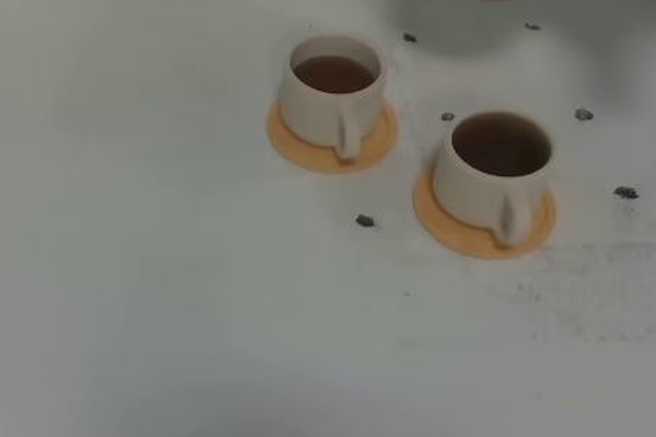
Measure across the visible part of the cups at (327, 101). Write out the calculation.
True size ≈ 6.5 cm
Edge pixels: (307, 142), (358, 40)
Size in pixels = √((358 − 307)² + (142 − 40)²) = 114 px
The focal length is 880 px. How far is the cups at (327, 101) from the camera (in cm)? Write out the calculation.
Depth = focal length × true size / size in pixels = 880 × 6.5 / 114 = 50.2 cm
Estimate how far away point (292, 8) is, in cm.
61.7
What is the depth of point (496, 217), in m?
0.472
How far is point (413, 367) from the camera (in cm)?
43.3
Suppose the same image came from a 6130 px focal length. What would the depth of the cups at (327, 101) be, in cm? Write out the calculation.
Depth = focal length × true size / size in pixels = 6130 × 6.5 / 114 = 349.5 cm
